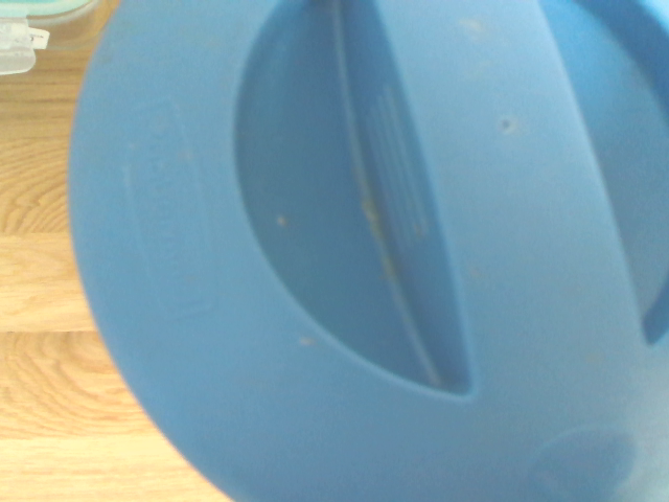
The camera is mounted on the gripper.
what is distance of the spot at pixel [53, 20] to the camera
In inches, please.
The camera is 12.5 inches from the spot at pixel [53, 20].
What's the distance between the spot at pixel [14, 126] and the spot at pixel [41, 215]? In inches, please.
I get 2.0 inches.
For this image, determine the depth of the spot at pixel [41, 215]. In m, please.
Approximately 0.331 meters.
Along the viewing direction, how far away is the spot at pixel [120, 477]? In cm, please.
31.0 centimeters, roughly.
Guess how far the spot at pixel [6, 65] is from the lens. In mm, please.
Its depth is about 308 millimeters.
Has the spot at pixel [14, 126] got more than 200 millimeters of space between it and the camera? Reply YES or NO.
YES
